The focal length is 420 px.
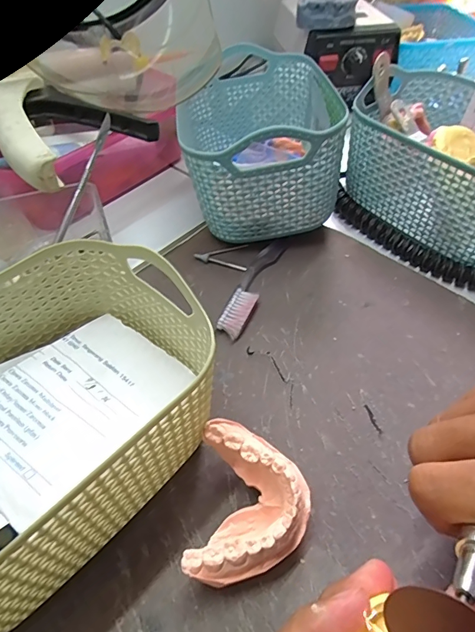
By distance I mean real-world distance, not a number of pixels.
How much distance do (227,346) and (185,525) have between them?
111 millimetres

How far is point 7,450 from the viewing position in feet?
0.61

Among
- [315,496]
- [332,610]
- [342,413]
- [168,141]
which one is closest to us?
[332,610]

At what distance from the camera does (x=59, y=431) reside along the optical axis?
0.19 meters

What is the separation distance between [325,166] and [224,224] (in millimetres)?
82

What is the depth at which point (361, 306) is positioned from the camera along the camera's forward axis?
0.994 feet

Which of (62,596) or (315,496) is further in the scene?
(315,496)

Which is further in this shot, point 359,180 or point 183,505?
point 359,180

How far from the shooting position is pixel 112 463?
6.07 inches

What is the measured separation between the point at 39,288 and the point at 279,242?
18.3cm

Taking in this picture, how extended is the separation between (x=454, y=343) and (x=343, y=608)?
7.97 inches

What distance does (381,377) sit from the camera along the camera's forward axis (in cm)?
26.6

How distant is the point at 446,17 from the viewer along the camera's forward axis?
0.54 m

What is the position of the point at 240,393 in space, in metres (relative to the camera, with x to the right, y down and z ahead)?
(0.002, 0.047, 0.260)

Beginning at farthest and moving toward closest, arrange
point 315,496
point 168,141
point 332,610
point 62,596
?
point 168,141, point 315,496, point 62,596, point 332,610

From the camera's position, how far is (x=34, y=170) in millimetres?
265

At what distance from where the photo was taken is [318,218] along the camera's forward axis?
1.051ft

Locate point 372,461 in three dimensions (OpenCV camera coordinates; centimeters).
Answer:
(7.4, 8.0, 23.3)

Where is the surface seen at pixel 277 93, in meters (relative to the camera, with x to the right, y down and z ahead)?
(0.037, -0.208, 0.397)

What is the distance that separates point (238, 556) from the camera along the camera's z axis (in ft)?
0.60

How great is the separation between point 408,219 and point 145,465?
0.27m

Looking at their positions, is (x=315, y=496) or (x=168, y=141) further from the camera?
(x=168, y=141)
